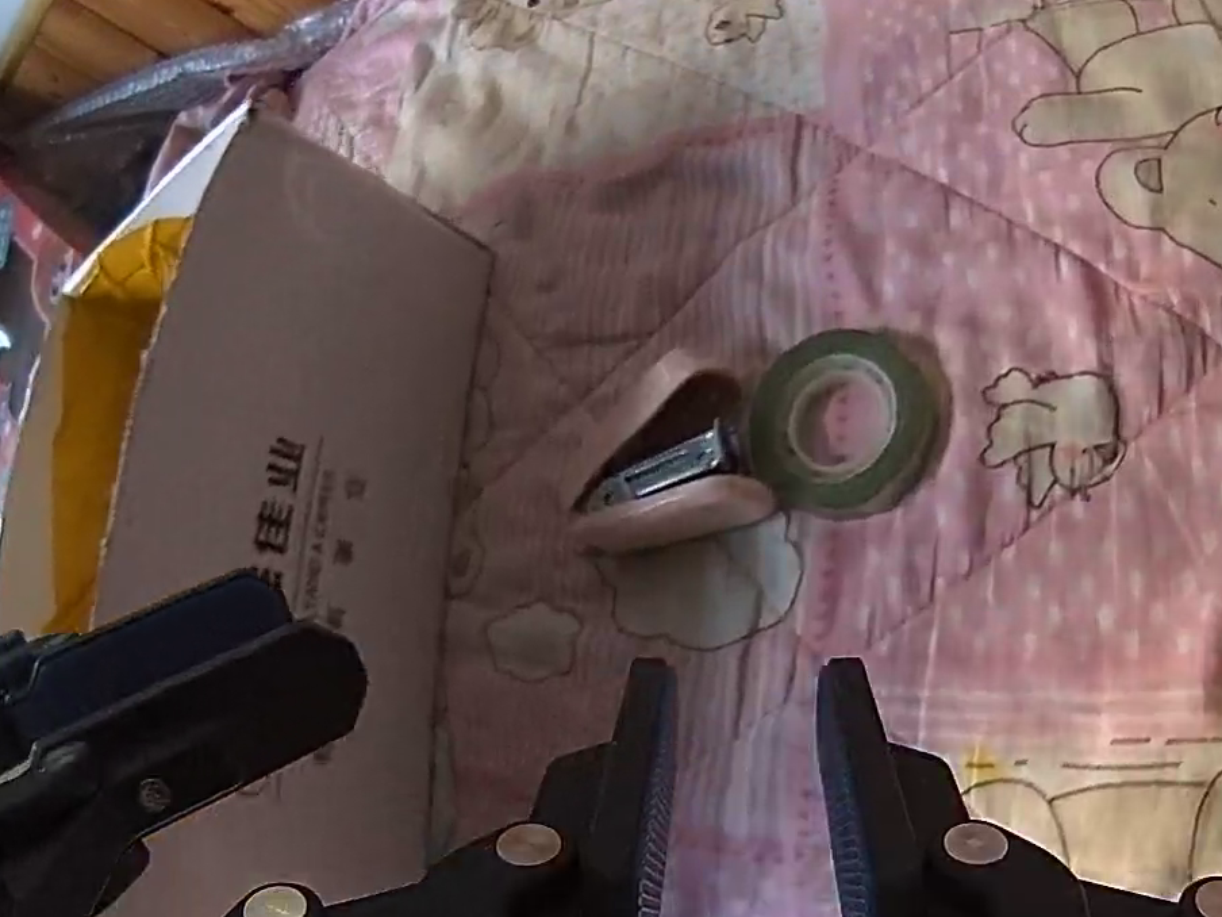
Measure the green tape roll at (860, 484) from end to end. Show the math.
Actual size ≈ 5.0 cm
Edge pixels: (825, 516), (862, 330)
Apparent size = √((862 - 825)² + (516 - 330)²) = 190 px
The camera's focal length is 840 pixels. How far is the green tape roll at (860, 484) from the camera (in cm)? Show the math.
Distance from the camera = focal length × actual size / apparent size = 840 × 5.0 / 190 = 22.1 cm
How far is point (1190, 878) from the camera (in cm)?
14.2
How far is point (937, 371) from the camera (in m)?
0.20
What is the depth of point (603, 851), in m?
0.08
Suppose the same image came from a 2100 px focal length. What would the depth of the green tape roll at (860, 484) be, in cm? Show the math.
Distance from the camera = focal length × actual size / apparent size = 2100 × 5.0 / 190 = 55.3 cm
